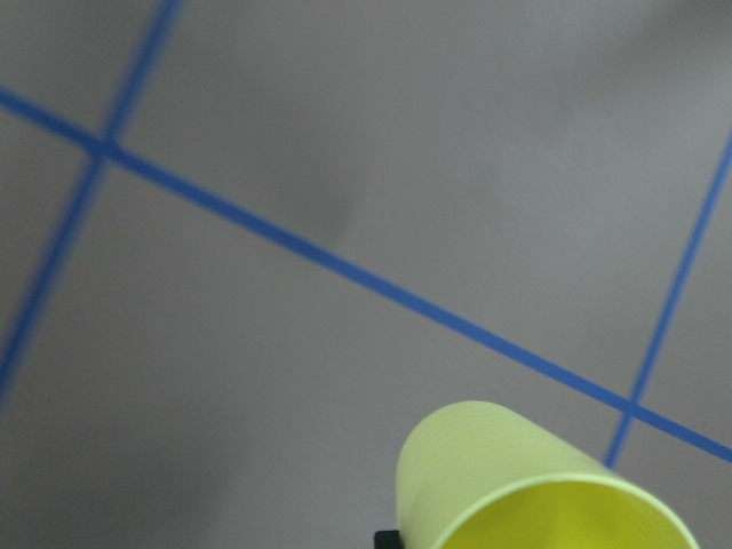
(1) What's the depth to the surface at (663, 478)?
Solution: 15.8 inches
(2) What's the depth to the surface at (345, 66)?
Solution: 13.0 inches
(3) What's the depth to the surface at (445, 527)?
Solution: 5.2 inches
(4) What's the depth to the surface at (326, 469)?
Solution: 13.5 inches
(5) What's the depth to the surface at (652, 152)?
Solution: 15.1 inches
(6) What's the depth to the surface at (582, 45)?
Solution: 14.4 inches
(7) Let me check the distance from the surface at (345, 66) to the surface at (326, 469).
Solution: 10.1 inches
